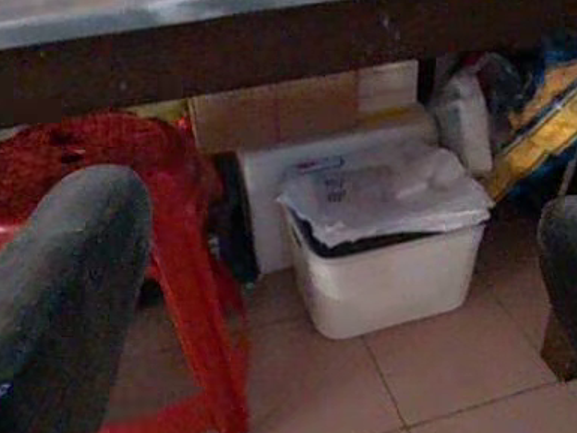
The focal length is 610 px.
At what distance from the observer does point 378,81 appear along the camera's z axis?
1.052 m

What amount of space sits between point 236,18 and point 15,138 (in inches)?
17.88

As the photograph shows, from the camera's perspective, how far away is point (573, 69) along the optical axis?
3.050ft

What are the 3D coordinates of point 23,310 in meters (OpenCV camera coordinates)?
(-0.028, 0.010, 0.065)

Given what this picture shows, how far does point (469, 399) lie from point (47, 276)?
39.29 inches

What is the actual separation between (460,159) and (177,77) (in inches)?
27.04

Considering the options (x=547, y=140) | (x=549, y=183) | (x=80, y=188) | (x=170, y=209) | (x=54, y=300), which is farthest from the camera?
(x=549, y=183)

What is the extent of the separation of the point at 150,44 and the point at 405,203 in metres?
0.601

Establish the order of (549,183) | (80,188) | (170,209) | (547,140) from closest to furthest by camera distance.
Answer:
1. (80,188)
2. (170,209)
3. (547,140)
4. (549,183)

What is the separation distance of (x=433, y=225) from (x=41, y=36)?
2.263 feet

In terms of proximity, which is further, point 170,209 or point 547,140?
point 547,140

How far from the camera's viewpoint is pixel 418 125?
3.504 ft

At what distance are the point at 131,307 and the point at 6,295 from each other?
3.2 cm

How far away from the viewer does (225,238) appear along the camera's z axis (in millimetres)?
1154

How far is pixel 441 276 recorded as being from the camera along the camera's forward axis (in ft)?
3.444

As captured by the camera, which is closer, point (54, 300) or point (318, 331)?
point (54, 300)

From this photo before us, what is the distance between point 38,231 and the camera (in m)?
0.078

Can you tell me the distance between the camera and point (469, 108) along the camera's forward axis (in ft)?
3.382

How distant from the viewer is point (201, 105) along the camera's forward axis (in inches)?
39.43

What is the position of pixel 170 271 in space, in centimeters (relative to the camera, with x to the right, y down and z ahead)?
(-14.4, 6.7, 74.7)

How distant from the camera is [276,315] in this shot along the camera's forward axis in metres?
1.132

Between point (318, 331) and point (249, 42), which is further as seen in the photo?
point (318, 331)

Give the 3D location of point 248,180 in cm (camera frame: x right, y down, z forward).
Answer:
(-7.0, -6.4, 105.5)
